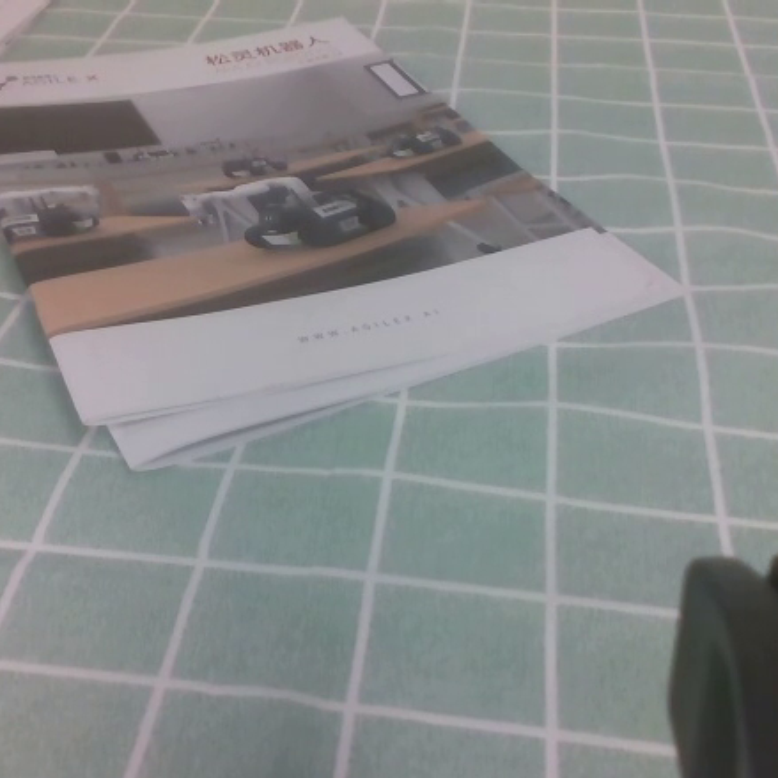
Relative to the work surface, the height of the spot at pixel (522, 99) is 0.0cm.
